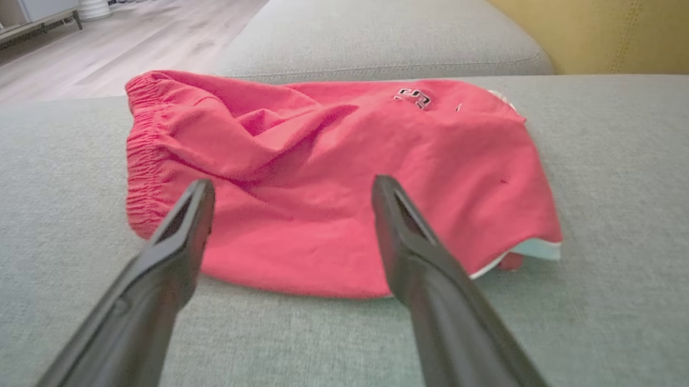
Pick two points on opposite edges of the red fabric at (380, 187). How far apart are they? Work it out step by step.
Physical span ≈ 21.5 cm
Edges: (129, 180), (550, 193)
Apparent span = √((550 - 129)² + (193 - 180)²) = 421 px
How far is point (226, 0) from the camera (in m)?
3.210
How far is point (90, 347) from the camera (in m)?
0.064
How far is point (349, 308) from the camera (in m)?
0.186
